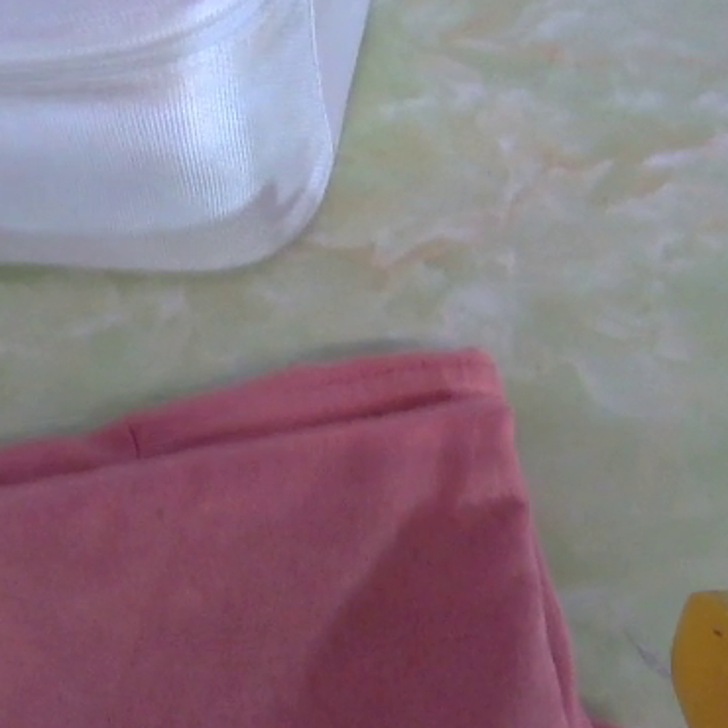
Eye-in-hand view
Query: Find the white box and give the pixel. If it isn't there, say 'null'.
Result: (2, 87)
